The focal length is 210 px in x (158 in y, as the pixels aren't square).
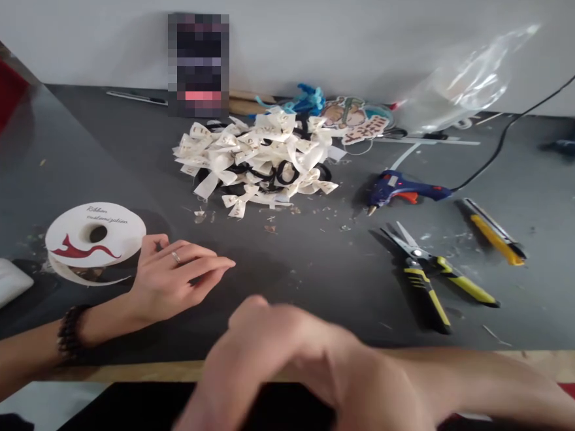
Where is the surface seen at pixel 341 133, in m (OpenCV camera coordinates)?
(0.079, -0.172, 0.358)

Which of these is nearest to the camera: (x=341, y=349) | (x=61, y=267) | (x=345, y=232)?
(x=341, y=349)

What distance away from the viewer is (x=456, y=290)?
1.283 feet

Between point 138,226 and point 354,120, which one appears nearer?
point 138,226

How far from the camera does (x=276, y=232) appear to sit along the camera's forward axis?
328 millimetres

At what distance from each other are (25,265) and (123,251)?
0.480 ft

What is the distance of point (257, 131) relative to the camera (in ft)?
0.875

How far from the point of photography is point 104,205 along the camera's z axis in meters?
0.231

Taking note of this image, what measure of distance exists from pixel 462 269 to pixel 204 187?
43.6 cm

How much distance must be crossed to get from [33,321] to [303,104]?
1.947 feet

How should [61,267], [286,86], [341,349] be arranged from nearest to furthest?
[341,349]
[61,267]
[286,86]

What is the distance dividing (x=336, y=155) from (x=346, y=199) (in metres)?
0.112

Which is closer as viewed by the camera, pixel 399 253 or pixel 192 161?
pixel 192 161

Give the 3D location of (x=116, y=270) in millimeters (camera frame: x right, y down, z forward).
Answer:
(-232, 101, 233)

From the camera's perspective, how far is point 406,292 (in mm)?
365

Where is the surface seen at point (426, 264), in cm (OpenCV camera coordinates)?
(20.0, 10.0, 38.4)

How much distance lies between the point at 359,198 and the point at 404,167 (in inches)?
5.49

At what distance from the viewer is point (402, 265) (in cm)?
37.8

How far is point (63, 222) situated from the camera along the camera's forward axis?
20.8 cm

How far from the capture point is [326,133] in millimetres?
348

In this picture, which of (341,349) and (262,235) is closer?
(341,349)

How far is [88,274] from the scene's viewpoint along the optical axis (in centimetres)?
22.2

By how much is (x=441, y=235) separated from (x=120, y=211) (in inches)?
20.12
